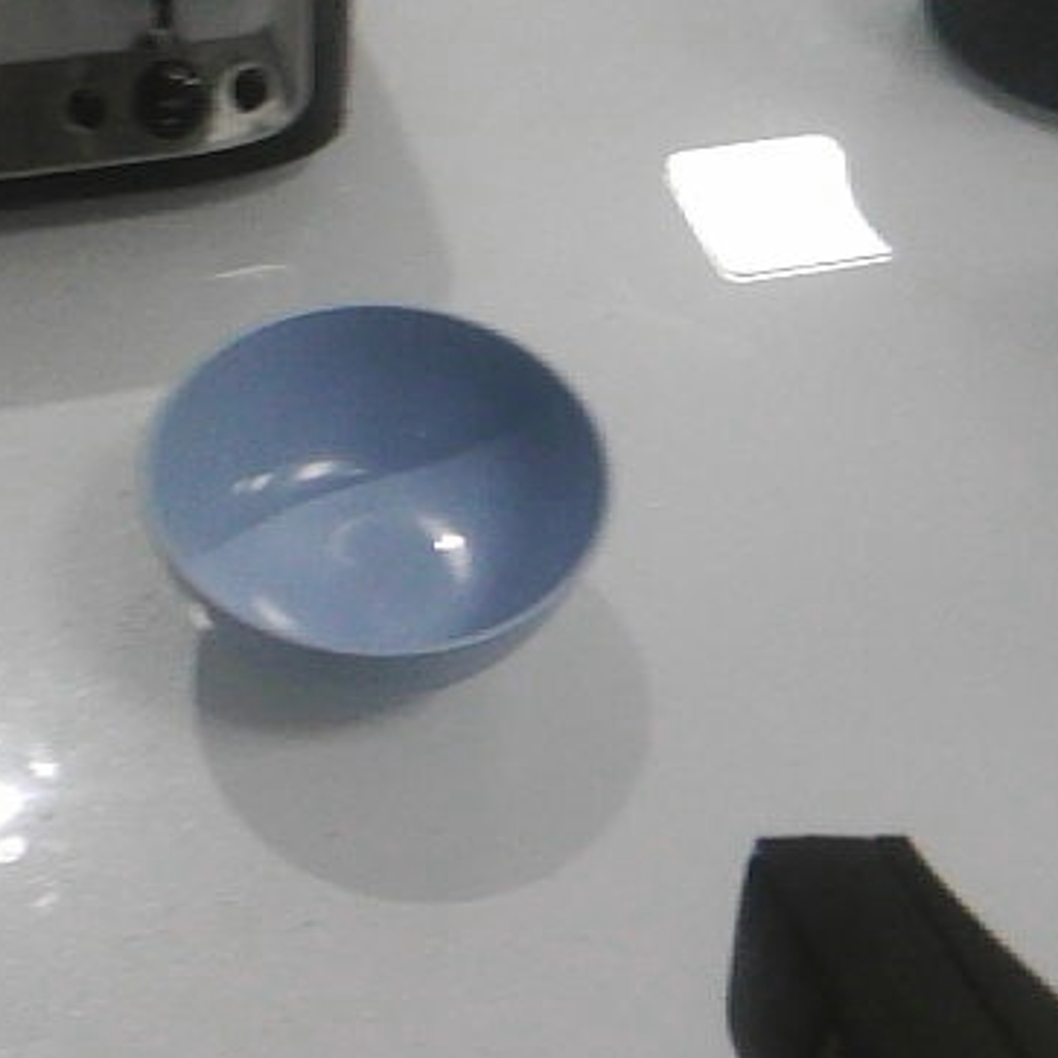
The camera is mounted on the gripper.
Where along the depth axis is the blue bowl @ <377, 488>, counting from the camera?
463 millimetres.

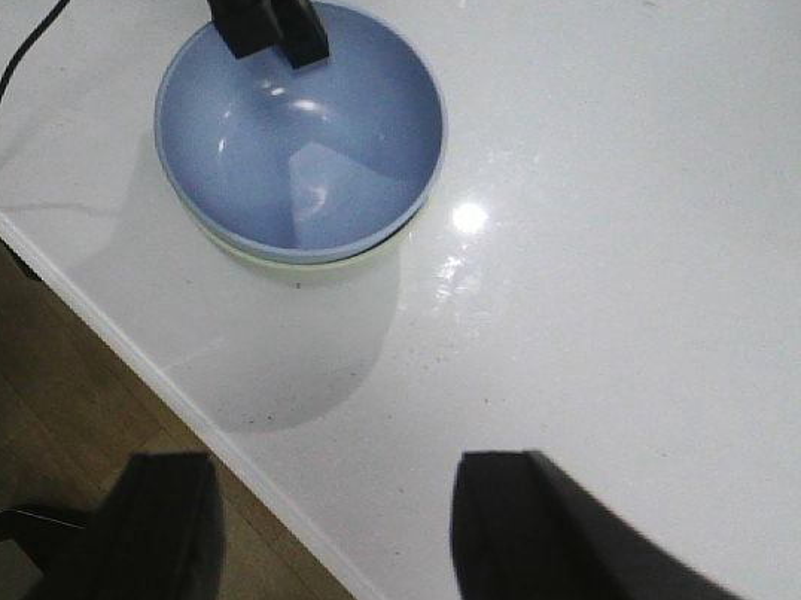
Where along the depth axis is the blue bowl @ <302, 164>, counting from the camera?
412 millimetres.

